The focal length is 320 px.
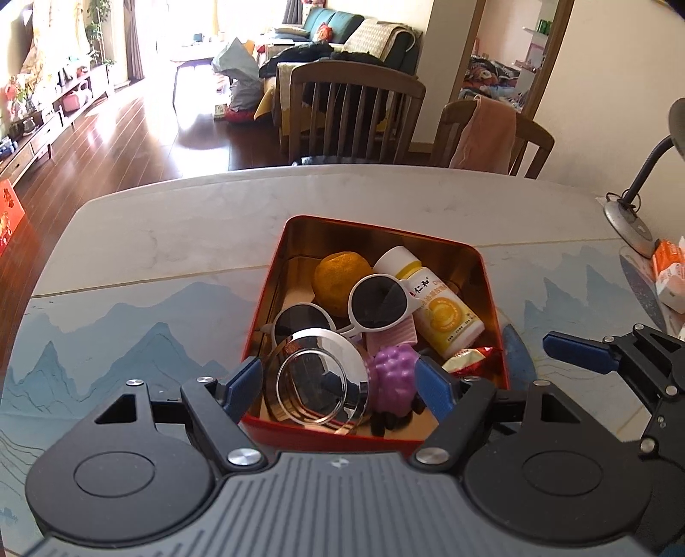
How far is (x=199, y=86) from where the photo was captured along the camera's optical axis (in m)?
2.38

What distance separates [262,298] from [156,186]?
0.29 m

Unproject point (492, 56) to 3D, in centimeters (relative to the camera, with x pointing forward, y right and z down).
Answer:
(326.8, 216.4, -324.1)

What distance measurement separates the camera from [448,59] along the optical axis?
1517 mm

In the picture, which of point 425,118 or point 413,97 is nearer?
point 413,97

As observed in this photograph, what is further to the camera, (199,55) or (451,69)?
(199,55)

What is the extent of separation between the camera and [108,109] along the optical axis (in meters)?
2.37

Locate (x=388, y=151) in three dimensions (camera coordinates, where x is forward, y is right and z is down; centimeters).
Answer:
(110.3, 17.9, -50.1)

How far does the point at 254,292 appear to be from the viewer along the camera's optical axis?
0.941ft

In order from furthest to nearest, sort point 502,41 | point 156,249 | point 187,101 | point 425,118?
point 502,41 → point 187,101 → point 425,118 → point 156,249

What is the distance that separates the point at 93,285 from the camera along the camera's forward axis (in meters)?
0.26

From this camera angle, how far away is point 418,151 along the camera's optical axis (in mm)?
2074

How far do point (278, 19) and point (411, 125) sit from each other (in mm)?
3739

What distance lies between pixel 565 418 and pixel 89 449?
0.12 m

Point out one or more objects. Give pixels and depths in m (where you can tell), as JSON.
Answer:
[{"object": "round shiny metal lid", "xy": [317, 381], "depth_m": 0.187}, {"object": "desk lamp", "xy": [629, 219]}, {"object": "patterned mat", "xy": [129, 334], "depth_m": 0.239}, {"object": "purple bumpy toy", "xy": [394, 373], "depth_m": 0.199}, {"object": "red tin box", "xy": [492, 300]}]

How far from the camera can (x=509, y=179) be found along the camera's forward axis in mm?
512

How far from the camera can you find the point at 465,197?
44.0cm

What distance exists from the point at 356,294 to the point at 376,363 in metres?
0.05
